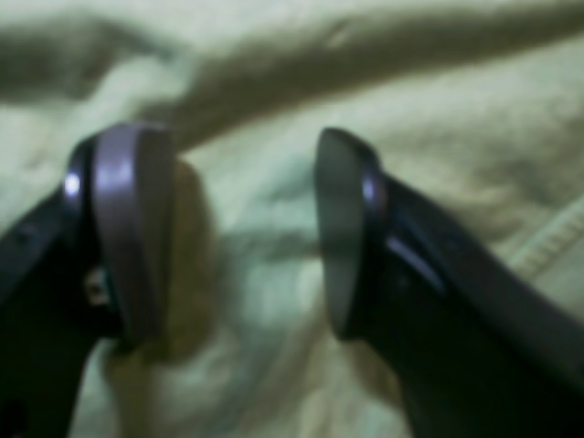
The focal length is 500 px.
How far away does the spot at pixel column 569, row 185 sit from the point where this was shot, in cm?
12.6 centimeters

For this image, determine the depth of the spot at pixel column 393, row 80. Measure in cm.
12.4 centimeters

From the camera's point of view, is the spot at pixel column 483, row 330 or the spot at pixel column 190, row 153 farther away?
The spot at pixel column 190, row 153

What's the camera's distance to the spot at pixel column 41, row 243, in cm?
7.6 centimeters

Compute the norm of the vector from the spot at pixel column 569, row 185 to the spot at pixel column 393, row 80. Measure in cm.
4.9 centimeters

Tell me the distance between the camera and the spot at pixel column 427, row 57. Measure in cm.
12.4 centimeters

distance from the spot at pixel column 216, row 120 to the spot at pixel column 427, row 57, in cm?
5.4 centimeters

